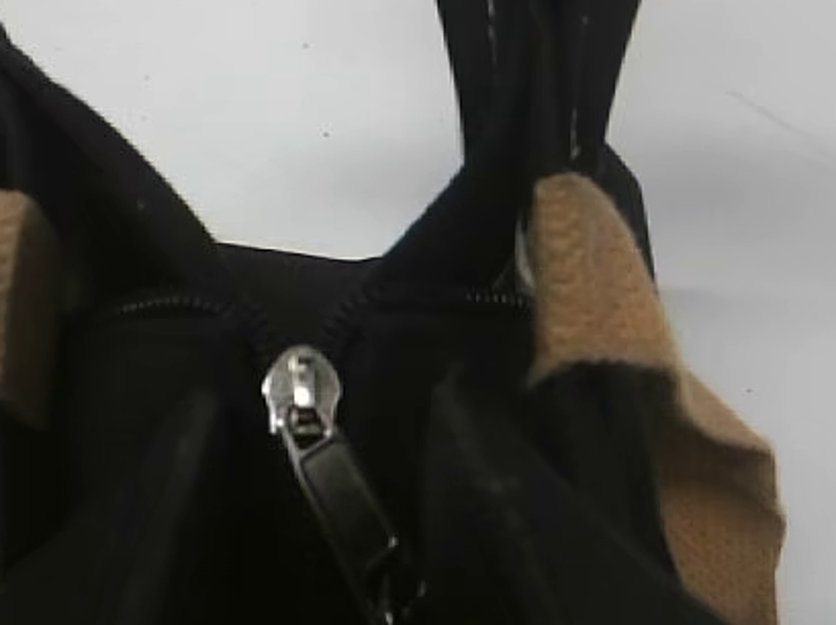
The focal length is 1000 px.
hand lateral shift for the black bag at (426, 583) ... 1.1 centimetres right
